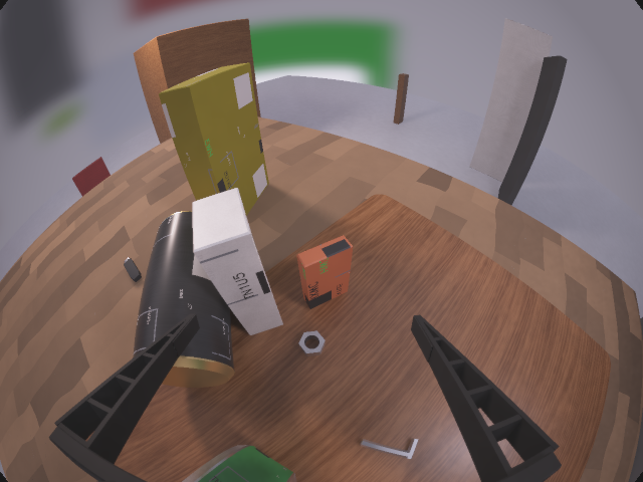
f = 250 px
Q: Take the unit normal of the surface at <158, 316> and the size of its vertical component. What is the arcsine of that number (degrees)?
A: 89
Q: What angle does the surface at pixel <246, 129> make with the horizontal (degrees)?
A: 90
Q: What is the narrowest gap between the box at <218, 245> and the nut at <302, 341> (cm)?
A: 1.9
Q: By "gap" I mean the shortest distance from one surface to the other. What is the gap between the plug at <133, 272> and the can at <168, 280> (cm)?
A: 5.0
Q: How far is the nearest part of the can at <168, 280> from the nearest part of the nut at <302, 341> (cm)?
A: 4.6
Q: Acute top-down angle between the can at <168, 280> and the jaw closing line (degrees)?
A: 77
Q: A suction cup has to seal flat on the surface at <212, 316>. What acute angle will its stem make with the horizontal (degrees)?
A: 29
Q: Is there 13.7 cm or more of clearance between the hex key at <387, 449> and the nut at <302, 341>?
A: no
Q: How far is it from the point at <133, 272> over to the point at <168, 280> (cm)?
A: 12.9
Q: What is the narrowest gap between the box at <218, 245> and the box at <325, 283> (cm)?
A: 2.3
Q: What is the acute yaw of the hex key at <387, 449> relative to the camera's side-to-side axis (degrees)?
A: 24
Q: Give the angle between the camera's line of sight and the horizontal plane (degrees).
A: 48
